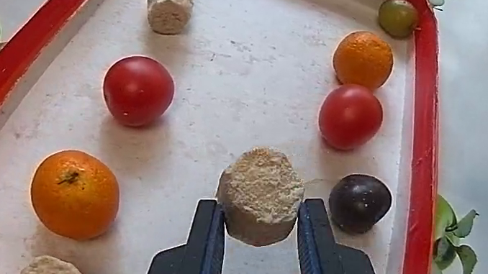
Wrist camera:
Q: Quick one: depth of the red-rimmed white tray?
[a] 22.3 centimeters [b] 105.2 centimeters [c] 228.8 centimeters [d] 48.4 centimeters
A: a
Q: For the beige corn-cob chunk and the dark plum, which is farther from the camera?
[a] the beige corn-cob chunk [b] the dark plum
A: b
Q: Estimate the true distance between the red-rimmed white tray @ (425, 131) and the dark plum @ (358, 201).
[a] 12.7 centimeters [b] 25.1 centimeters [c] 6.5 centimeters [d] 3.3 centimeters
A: c
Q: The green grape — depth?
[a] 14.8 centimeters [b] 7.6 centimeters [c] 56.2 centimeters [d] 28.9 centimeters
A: d
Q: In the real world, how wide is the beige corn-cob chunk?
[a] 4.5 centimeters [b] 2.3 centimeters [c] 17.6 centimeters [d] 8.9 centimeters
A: b
